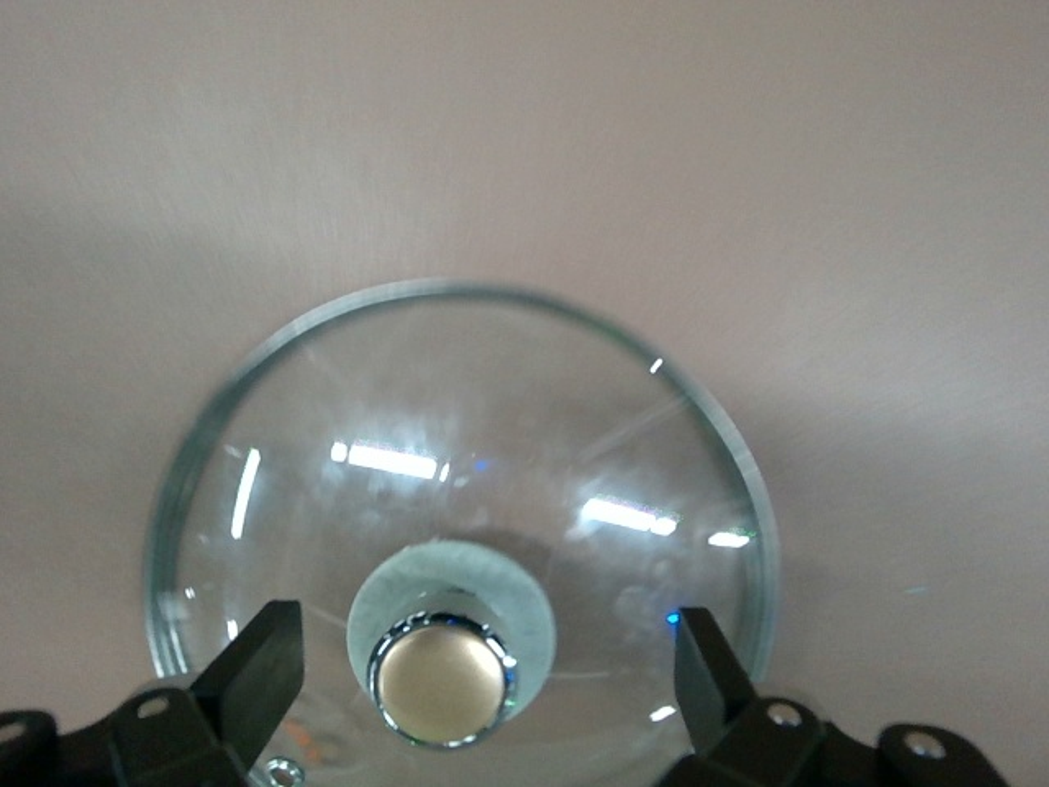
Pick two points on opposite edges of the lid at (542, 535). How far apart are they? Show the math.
True span ≈ 24.0 cm
Endpoints: (151, 535), (774, 535)
Span in pixels = 774 - 151 = 623 px
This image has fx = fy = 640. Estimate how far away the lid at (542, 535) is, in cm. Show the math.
Depth = focal length × true span / span in pixels = 640 × 24.0 / 623 = 24.7 cm
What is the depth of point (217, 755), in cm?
8.6
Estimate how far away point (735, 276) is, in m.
0.237
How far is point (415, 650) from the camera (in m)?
0.179
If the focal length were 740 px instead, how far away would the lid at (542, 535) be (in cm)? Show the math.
Depth = focal length × true span / span in pixels = 740 × 24.0 / 623 = 28.5 cm
